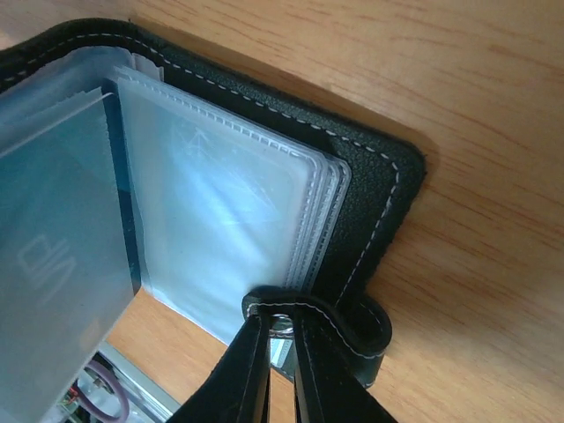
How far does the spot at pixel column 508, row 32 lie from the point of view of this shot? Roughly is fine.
Close to 0.04 meters.
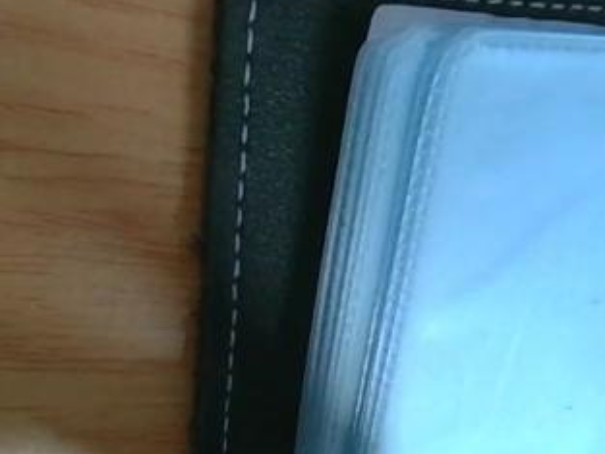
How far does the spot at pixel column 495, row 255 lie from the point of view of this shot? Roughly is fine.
Close to 0.09 meters.
